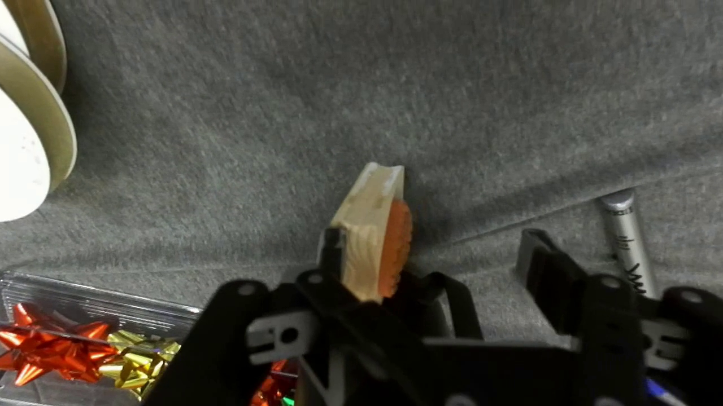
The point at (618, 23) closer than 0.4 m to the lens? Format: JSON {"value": true}
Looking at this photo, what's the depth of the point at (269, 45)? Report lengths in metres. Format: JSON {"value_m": 0.166}
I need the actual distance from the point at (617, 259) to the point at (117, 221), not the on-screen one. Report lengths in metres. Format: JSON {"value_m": 0.272}
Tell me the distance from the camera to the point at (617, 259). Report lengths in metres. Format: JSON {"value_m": 0.224}
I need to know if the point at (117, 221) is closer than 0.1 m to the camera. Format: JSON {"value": false}
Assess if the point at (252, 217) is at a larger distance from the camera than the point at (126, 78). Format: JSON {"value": true}
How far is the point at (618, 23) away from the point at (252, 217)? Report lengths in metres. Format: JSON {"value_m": 0.185}
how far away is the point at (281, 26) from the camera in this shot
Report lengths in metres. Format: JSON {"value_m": 0.162}
